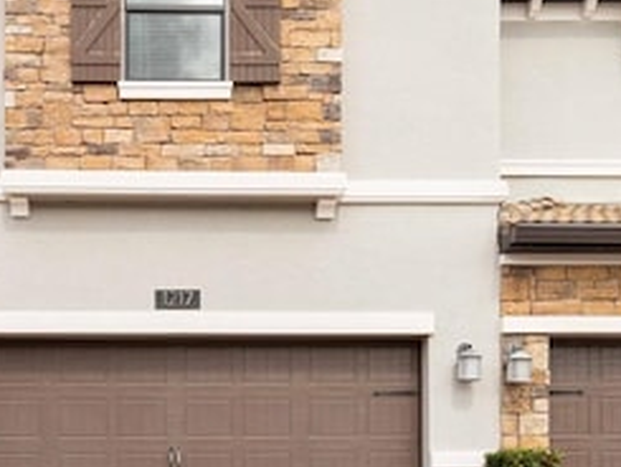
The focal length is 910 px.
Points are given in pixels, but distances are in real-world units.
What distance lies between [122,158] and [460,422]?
171 inches

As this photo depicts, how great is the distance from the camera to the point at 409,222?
9661mm

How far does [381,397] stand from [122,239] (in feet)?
10.3

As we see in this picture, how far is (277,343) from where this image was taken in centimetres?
961

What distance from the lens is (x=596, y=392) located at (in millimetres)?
10302

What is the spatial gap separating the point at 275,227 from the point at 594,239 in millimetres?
3194

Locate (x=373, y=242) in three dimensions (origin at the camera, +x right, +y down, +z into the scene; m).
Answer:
(0.62, 0.08, 9.61)

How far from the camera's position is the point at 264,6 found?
9.09 meters

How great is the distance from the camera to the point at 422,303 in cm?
970

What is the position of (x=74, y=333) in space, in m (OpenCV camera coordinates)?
(-2.39, 1.02, 9.07)

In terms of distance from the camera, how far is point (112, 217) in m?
9.09

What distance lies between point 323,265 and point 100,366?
8.28 ft

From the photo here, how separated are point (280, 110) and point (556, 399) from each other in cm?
421

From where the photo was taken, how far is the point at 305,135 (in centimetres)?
923

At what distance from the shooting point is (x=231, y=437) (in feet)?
31.2

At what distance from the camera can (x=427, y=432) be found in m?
9.77

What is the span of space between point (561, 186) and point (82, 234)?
5.56 metres

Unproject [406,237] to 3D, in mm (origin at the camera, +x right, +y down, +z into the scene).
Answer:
(955, 26, 9659)
